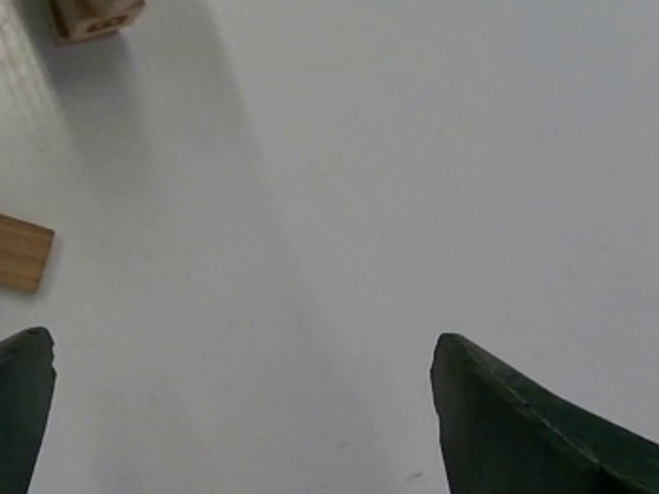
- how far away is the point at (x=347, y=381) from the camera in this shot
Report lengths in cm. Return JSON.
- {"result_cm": 40.2}
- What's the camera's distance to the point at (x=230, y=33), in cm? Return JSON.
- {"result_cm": 37.3}
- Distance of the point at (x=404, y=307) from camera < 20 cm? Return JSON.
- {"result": false}
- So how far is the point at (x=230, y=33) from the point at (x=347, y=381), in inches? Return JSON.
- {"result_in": 7.5}
